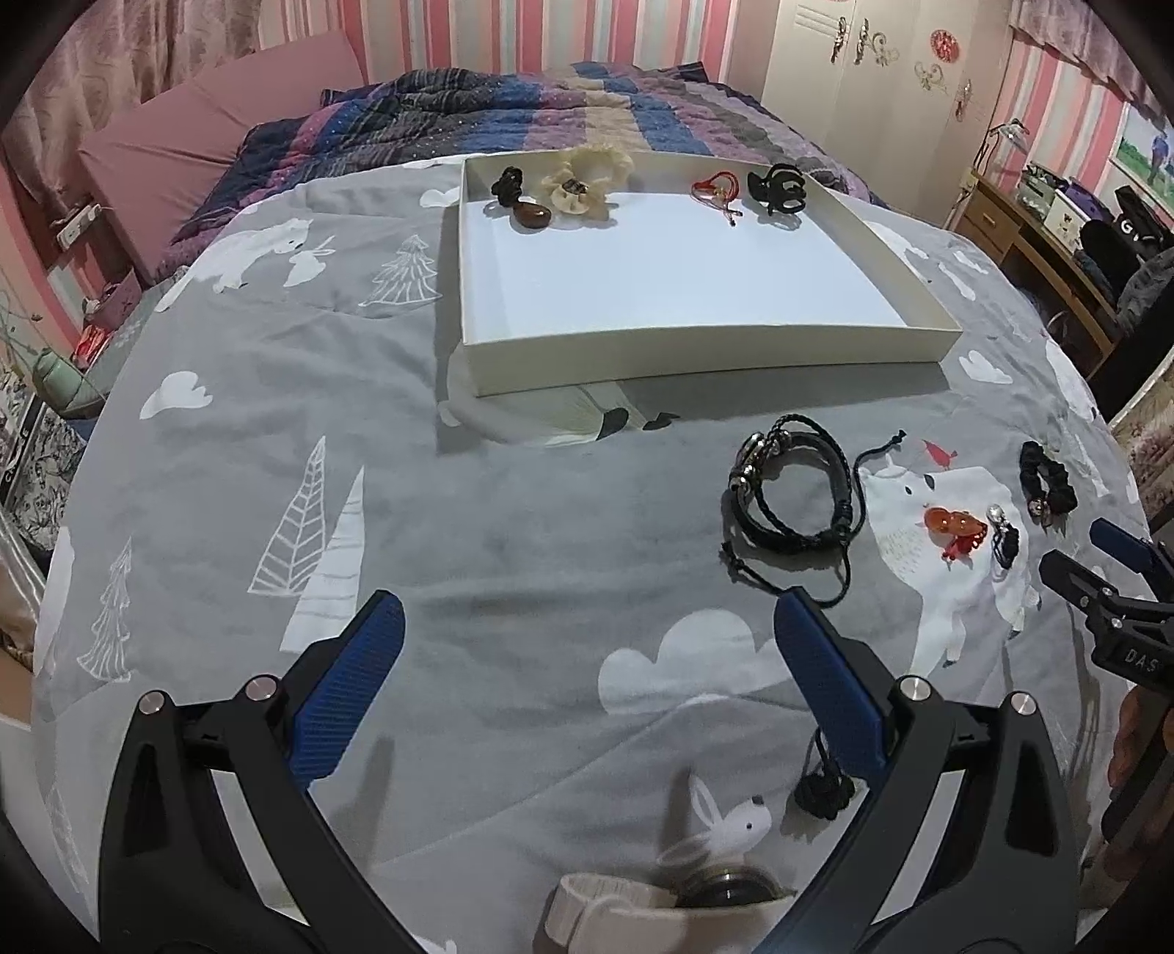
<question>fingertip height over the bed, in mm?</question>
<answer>33</answer>
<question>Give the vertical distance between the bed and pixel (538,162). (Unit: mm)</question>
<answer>25</answer>
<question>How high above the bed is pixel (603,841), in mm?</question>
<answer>0</answer>
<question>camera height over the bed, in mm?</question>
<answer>162</answer>
